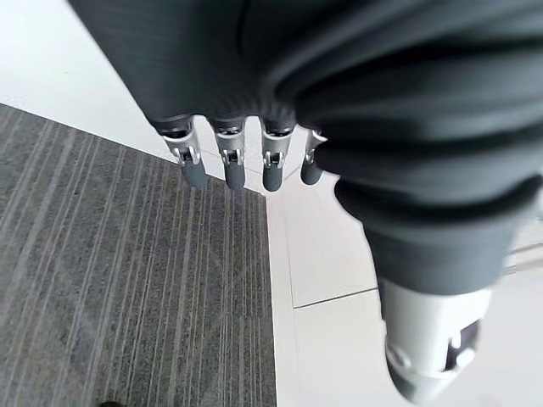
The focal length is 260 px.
In this picture, how far from the camera is point x=454, y=167? Roughly is fine. Say it as you would aloud.
Forty-one millimetres.

As seen in the photo, which lies farther from the camera: point x=286, y=97 or point x=288, y=341?
Point x=288, y=341.

Work out how far point x=64, y=299 is from the camera's viewpoint. Roughly is fine. Say it as you would aloud.
Four hundred eighty-seven millimetres.

farther from camera: point x=181, y=156 than point x=39, y=169? Write 1 for yes and 0 for no.
0

